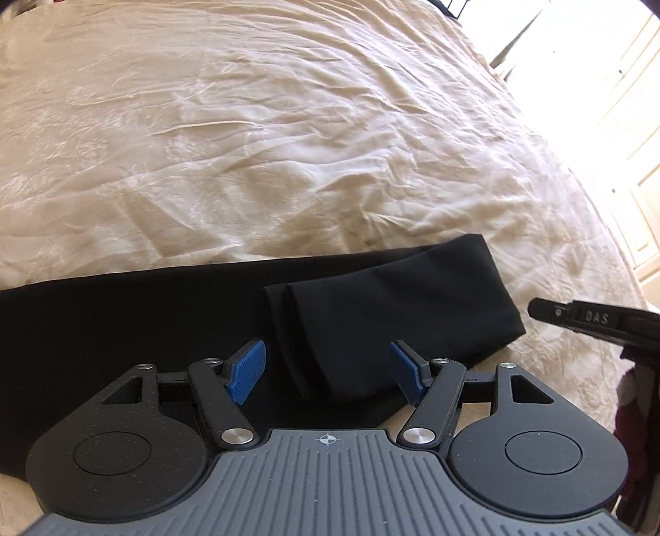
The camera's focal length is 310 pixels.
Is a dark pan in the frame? No.
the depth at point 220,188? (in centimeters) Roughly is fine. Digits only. 26
